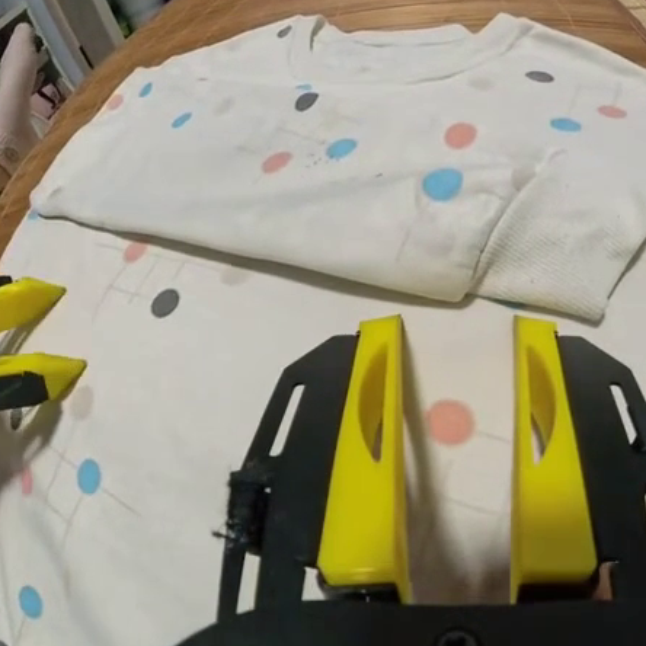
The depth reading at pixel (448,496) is 14.5 centimetres.
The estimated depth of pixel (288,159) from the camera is 27.4 centimetres.
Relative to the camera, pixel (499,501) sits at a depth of 13.7 centimetres.
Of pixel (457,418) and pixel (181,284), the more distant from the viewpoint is pixel (181,284).
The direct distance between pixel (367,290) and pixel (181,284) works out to 11.9 centimetres.
